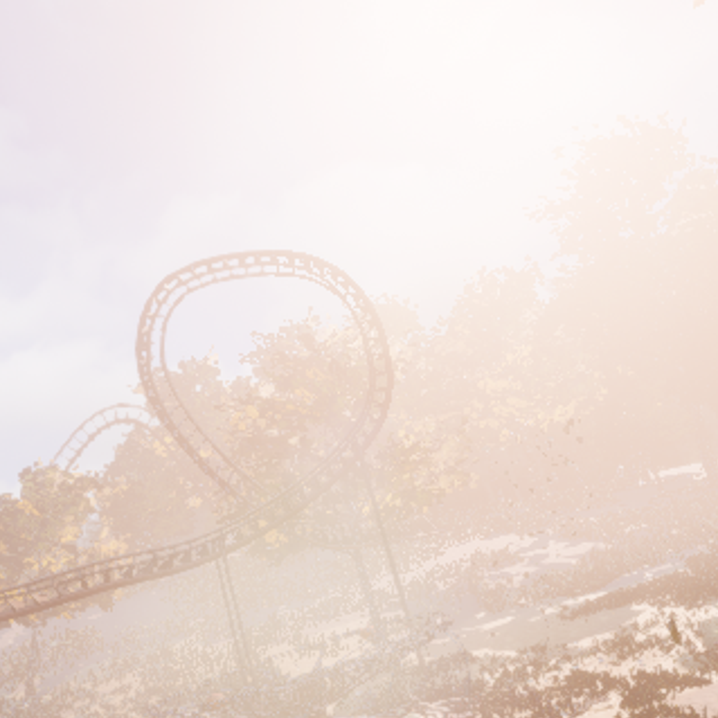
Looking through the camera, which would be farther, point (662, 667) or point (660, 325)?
point (660, 325)

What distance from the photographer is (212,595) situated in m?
66.1

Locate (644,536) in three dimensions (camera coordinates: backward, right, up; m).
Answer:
(-57.99, 23.34, -14.60)

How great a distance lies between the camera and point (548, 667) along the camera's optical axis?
29.7 metres

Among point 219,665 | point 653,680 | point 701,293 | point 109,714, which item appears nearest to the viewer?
point 653,680

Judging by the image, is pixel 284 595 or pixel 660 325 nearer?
pixel 284 595

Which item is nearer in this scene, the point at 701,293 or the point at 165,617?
the point at 165,617

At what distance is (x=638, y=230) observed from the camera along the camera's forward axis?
7892 cm

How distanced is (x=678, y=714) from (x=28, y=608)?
24310mm

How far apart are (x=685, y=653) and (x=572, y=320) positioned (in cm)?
5535

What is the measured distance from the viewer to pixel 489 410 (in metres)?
75.9

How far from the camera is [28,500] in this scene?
154ft

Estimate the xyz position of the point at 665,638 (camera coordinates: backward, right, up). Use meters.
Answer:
(-26.76, 11.58, -10.60)

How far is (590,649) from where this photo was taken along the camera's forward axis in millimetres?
28295

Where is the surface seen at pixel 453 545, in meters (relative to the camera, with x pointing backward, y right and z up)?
(-73.34, 9.76, -19.33)

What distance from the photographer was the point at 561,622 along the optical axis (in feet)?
120

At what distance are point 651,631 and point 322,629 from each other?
28800 millimetres

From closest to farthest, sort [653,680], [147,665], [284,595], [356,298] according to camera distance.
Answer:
[653,680] → [356,298] → [147,665] → [284,595]

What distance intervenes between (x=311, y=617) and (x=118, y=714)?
1601cm

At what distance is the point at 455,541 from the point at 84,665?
37614 mm

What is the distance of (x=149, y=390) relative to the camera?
39.3m

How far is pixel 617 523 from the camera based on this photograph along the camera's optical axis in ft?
207

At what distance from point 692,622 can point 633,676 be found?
4.85 m
